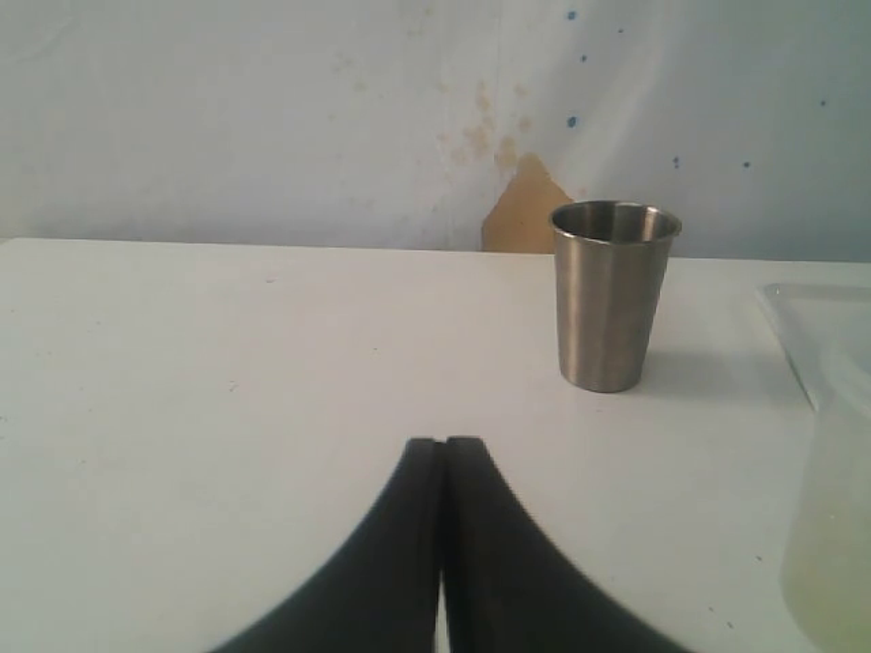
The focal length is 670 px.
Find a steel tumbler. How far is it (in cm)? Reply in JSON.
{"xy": [613, 291], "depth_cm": 43.8}
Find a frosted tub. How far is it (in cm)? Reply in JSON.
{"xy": [833, 546], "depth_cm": 27.9}
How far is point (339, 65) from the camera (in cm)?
68.4
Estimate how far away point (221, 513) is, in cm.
37.2
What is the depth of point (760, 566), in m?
0.341
